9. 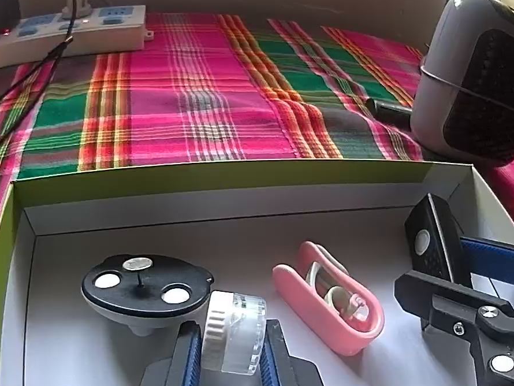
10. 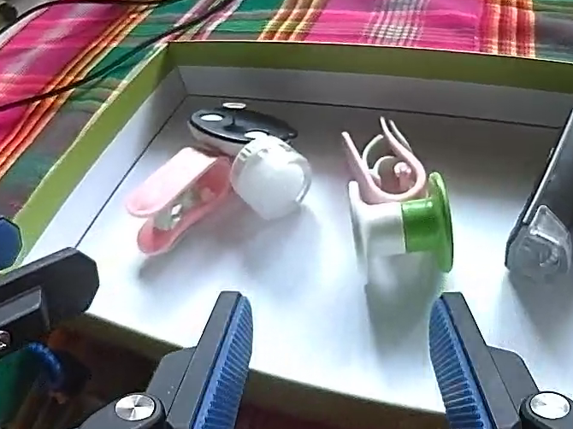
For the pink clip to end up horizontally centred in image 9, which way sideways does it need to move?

left

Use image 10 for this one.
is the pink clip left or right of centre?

left

